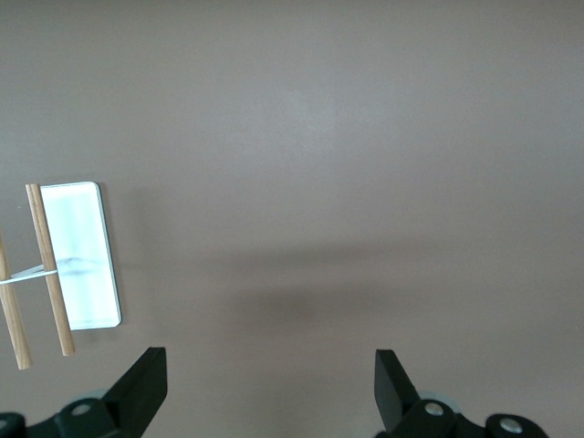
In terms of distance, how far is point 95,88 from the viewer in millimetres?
544

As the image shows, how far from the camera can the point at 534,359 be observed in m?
0.600

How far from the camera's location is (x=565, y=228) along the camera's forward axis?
0.560m

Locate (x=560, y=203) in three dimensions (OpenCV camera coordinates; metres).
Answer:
(0.419, -0.030, 0.553)

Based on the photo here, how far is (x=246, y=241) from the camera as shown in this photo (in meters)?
0.578

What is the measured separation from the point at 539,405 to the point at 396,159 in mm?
502

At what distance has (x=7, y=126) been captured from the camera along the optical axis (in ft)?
1.833

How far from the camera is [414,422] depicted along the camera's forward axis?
0.099 m

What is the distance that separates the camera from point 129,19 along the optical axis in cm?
52.6

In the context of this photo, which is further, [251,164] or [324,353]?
[324,353]

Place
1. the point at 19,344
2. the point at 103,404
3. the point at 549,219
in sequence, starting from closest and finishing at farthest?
1. the point at 103,404
2. the point at 19,344
3. the point at 549,219

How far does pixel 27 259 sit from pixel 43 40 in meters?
0.353

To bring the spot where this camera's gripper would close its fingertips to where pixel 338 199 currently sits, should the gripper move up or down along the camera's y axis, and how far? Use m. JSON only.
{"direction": "up", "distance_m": 0.100}

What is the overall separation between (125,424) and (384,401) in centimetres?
9.2

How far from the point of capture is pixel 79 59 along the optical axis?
21.19 inches

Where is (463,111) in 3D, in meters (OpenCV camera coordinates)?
(0.255, -0.169, 0.532)

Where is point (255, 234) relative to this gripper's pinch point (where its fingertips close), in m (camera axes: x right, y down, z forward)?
(-0.053, -0.044, 0.411)

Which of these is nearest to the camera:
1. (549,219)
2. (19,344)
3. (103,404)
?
(103,404)

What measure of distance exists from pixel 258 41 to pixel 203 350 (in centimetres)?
51.3

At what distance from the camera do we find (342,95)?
0.533 meters

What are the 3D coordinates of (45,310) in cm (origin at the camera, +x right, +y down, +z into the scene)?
(-43.5, 15.3, 61.0)

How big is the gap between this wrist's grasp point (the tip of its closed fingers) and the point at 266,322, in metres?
0.452

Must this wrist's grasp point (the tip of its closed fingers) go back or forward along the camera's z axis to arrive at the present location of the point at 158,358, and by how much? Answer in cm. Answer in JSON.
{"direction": "back", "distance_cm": 2.2}

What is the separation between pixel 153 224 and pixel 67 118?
0.697 ft

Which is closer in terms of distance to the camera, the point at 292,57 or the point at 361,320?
the point at 292,57

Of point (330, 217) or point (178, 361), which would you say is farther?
point (178, 361)

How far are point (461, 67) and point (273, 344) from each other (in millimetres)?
532
